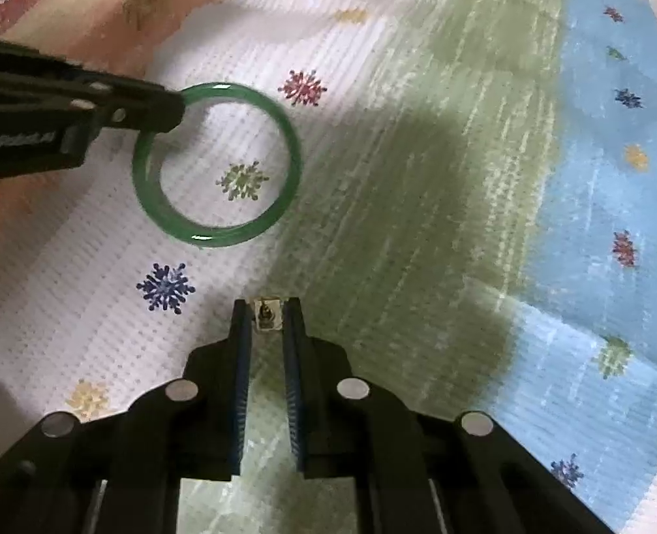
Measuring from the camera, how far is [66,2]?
21.4cm

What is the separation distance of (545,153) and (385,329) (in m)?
0.126

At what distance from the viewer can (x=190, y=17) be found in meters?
0.203

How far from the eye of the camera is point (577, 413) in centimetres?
14.4

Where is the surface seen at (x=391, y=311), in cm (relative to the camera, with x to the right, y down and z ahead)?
(2.5, 1.8, 15.7)

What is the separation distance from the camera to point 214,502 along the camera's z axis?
0.130m

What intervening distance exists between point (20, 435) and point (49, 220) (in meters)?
0.105

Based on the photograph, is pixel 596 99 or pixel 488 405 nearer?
pixel 488 405

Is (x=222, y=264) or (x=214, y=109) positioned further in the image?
(x=214, y=109)

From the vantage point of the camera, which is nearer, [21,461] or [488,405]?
[21,461]

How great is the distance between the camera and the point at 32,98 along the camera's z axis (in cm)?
7.6

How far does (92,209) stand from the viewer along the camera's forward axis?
0.532ft

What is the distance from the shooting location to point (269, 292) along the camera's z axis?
0.157m

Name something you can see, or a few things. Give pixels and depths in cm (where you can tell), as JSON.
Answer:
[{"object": "bangle", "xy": [217, 164]}, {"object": "dark blue snowflake", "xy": [166, 286], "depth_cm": 15.4}, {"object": "small gold ring", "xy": [265, 314]}]

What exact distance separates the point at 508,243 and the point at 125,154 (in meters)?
0.186

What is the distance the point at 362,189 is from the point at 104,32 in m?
0.201

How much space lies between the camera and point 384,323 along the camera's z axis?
0.156 m

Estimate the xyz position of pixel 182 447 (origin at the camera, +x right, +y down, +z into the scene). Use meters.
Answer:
(-0.027, 0.037, 0.070)
